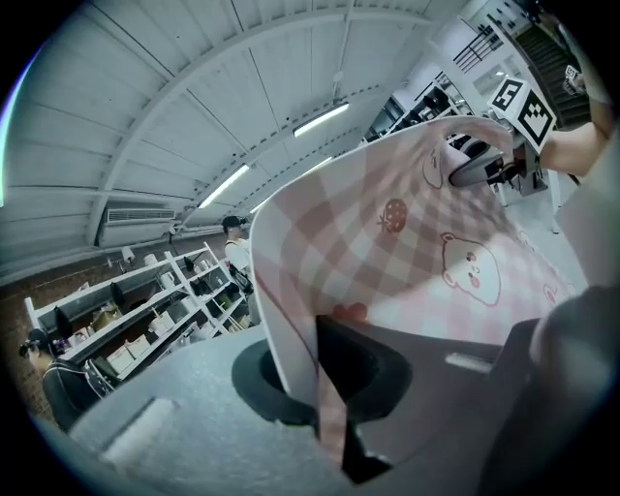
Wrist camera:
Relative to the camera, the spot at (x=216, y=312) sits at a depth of 2.05 metres.
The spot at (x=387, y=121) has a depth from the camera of 5.85 metres.
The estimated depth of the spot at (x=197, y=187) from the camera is 2.27 metres.
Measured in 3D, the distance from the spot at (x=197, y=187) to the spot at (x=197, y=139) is 1.15 metres.
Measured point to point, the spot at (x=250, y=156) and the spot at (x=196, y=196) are 1.41 metres apart.
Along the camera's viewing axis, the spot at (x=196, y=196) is 2.49 metres out.
